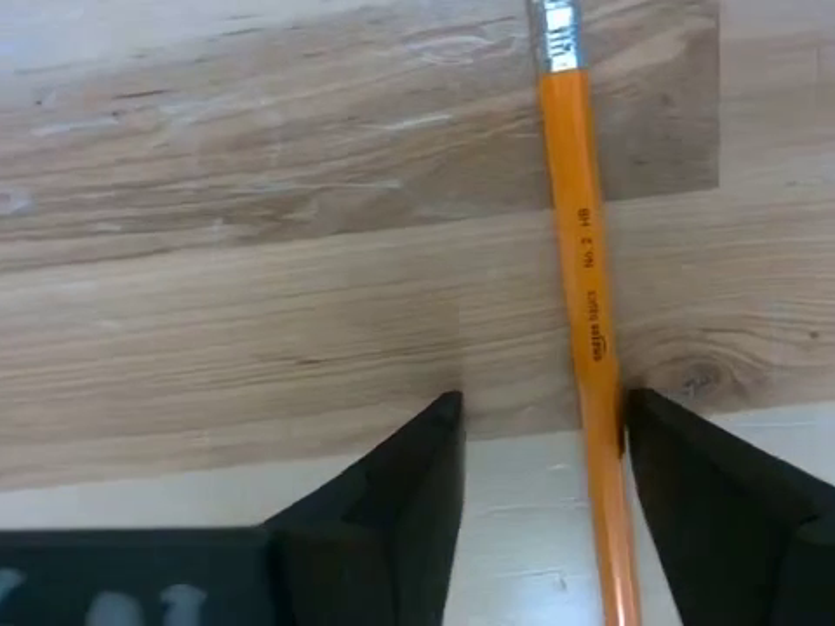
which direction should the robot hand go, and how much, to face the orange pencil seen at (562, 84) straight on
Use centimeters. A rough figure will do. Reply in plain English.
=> Move the gripper 0 centimeters to the right and 6 centimeters up.
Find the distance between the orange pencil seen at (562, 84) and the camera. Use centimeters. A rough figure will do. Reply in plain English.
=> The depth is 9 centimeters.
